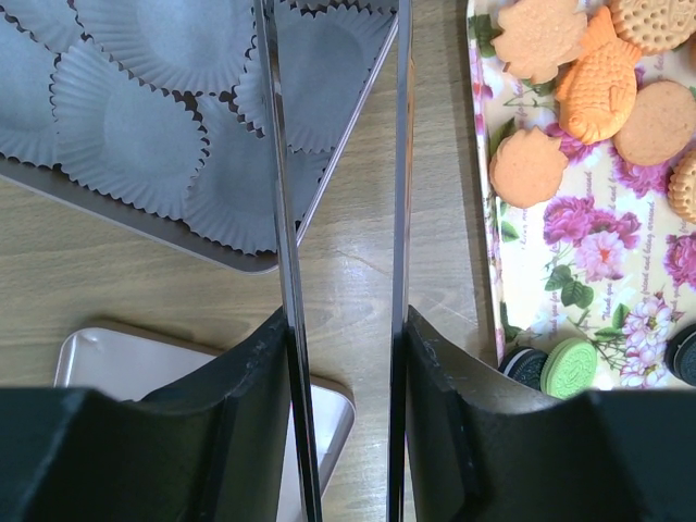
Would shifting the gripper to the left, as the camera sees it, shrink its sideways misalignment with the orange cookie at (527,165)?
No

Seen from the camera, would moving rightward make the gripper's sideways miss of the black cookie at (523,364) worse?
No

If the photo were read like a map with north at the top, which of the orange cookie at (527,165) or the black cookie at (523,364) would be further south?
The black cookie

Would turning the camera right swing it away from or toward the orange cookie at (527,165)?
Toward

